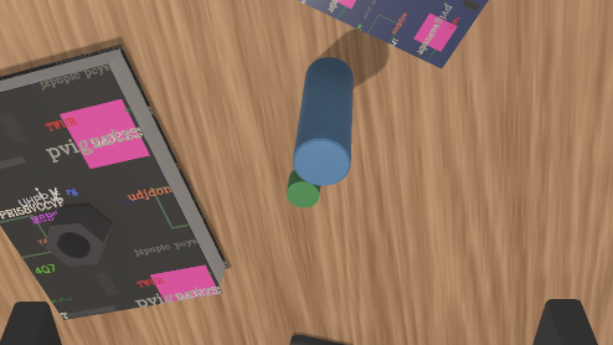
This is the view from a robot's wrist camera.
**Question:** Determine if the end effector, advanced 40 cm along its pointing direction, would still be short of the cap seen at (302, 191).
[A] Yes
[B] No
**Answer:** [B] No

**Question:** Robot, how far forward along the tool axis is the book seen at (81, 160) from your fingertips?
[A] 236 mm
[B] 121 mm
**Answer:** [A] 236 mm

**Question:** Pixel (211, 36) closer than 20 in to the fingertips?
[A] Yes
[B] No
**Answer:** [A] Yes

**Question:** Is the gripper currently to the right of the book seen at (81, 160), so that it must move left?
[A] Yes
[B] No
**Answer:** [A] Yes

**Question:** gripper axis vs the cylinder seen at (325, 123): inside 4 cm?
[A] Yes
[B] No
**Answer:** [B] No

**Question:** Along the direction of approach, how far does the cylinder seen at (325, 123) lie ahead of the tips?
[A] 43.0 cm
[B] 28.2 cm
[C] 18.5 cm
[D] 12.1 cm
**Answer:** [C] 18.5 cm

